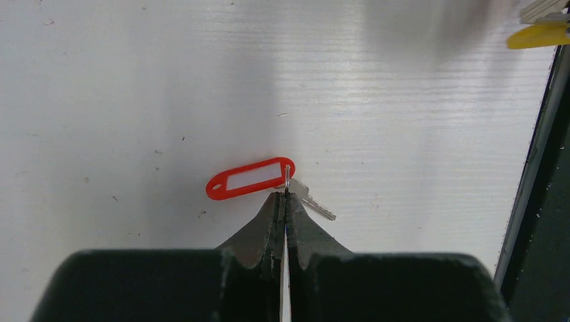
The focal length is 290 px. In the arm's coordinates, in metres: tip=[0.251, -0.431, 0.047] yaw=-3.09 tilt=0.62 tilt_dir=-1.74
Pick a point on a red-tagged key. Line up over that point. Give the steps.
Red-tagged key: pixel (256, 177)
Where the gripper would land: (281, 186)
Offset right in the picture ≈ -0.014 m
Offset up in the picture ≈ 0.005 m
Picture right, in the arm's axes = (cos(yaw), sin(yaw)) = (cos(-3.09), sin(-3.09)) = (-0.999, -0.052)
Picture up, in the arm's axes = (-sin(yaw), cos(yaw)) = (0.052, -0.999)
Move = offset right × picture right + offset up × picture up = -0.014 × (-0.999, -0.052) + 0.005 × (0.052, -0.999) = (0.014, -0.004) m
Target = tip + move = (0.251, -0.431) + (0.014, -0.004) = (0.265, -0.435) m
Length of the move = √(0.014² + (-0.004)²) = 0.015 m
Already lined up (within 0.02 m)? 0.015 < 0.02, so yes
